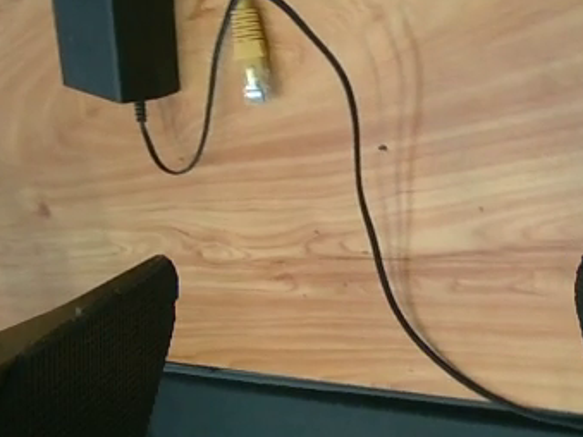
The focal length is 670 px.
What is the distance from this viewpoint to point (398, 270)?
29.9cm

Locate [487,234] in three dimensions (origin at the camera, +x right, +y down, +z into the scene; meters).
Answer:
(0.078, 0.006, 0.258)

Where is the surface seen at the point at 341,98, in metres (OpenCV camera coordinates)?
(0.022, -0.052, 0.289)

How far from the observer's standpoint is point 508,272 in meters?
0.257

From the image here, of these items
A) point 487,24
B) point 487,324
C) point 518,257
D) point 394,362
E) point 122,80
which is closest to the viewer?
point 487,24

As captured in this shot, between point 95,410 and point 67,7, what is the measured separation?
0.939 feet

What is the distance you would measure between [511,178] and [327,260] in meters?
0.114

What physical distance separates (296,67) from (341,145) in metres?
0.041

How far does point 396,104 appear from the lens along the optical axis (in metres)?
0.269

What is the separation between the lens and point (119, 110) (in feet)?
1.375

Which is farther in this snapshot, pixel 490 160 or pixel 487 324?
pixel 487 324

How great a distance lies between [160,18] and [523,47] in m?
0.197

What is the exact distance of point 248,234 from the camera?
368 millimetres

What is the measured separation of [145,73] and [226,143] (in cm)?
5.4

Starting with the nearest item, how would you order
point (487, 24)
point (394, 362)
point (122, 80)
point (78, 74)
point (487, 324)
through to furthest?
1. point (487, 24)
2. point (487, 324)
3. point (394, 362)
4. point (122, 80)
5. point (78, 74)

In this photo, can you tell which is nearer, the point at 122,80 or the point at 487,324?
the point at 487,324

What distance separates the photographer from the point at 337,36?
0.916 feet

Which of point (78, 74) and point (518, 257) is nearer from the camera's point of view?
point (518, 257)

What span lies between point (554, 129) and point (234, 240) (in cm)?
20.2

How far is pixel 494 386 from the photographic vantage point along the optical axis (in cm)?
28.1

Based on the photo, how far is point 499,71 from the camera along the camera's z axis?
23.1 centimetres

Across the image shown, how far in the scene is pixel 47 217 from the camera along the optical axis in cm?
54.1

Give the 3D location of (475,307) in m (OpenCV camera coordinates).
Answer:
(0.077, 0.037, 0.275)
